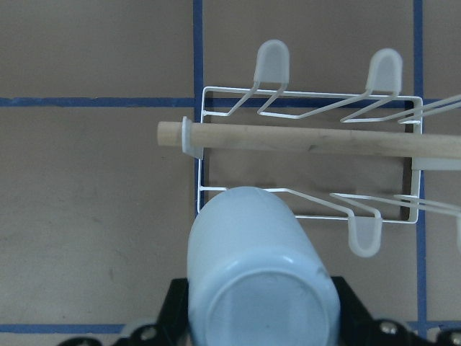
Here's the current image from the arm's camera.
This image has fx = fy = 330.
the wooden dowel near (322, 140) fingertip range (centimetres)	8.7
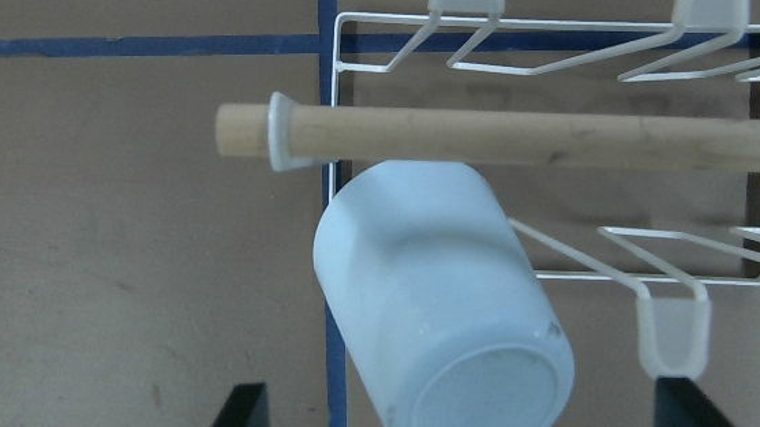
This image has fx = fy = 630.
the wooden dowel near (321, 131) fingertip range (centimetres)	7.4
